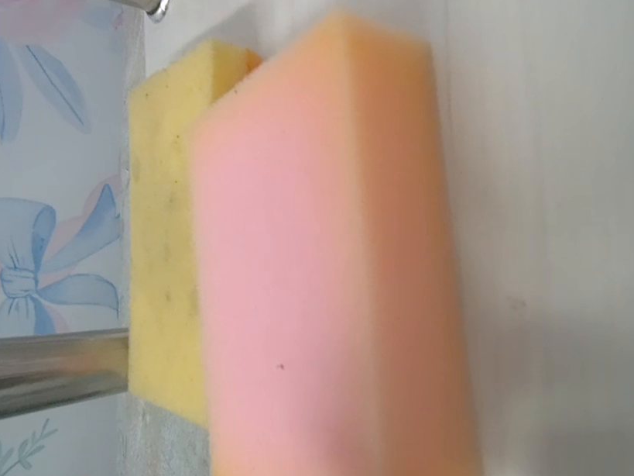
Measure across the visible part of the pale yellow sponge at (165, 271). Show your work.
Physical size ≈ 12.2 cm
Opposite edges: (146, 399), (199, 45)
Size in the image = √((199 - 146)² + (399 - 45)²) = 358 px
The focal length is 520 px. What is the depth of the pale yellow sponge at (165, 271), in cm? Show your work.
Distance = focal length × physical size / size in the image = 520 × 12.2 / 358 = 17.7 cm
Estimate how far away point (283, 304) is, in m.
0.121
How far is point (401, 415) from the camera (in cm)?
10.3
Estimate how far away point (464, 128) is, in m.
0.116
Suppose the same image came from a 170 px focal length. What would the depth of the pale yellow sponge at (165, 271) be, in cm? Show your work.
Distance = focal length × physical size / size in the image = 170 × 12.2 / 358 = 5.8 cm
